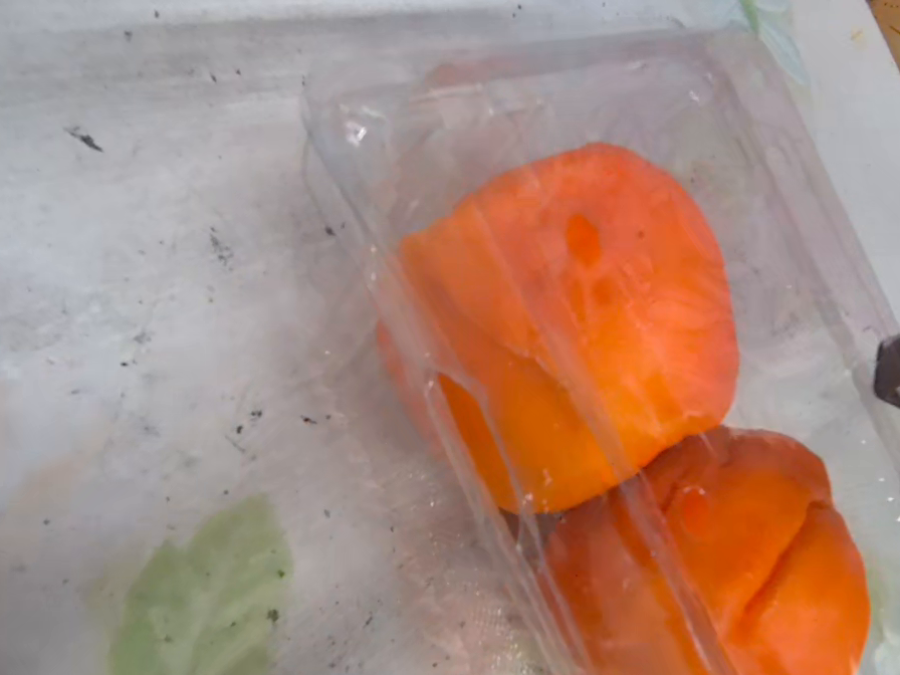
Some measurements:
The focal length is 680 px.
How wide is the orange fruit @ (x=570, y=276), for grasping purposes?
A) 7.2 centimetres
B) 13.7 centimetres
A)
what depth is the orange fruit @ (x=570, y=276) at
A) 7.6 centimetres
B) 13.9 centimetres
B)
